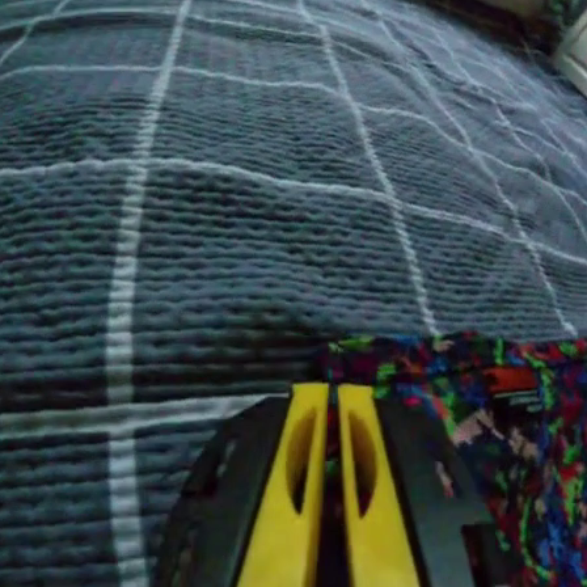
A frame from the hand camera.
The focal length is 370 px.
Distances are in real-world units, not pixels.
### How long would a straight line from the point at [455, 164] to the point at [32, 575] be?
around 57.3 centimetres

### How far does the point at [220, 119] sit from the point at [161, 360]?
around 24.7 centimetres

### Using depth, how far is the point at [246, 376] from the point at [490, 271]?
around 28.5 centimetres

### closest to cam between the point at [32, 575] and the point at [246, 376]?
the point at [32, 575]

